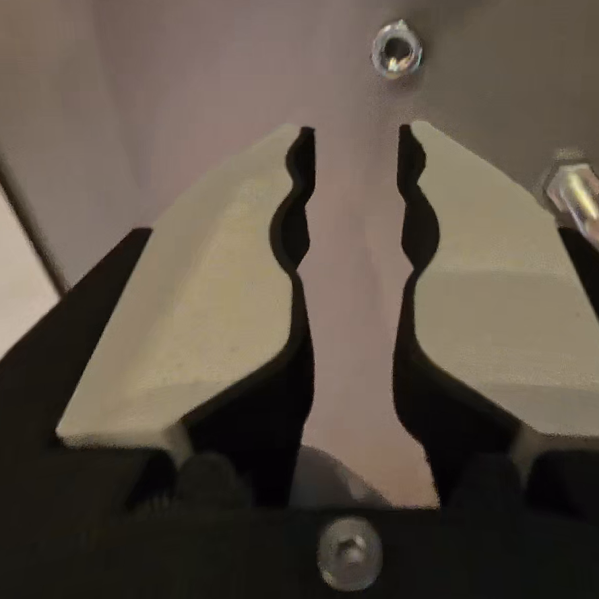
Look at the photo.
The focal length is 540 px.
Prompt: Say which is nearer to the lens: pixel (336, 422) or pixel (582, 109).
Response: Pixel (582, 109)

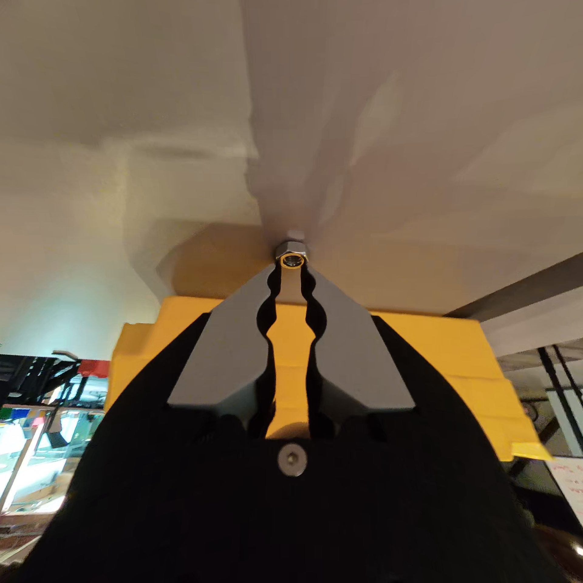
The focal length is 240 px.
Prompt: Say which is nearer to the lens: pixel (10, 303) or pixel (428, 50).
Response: Pixel (428, 50)

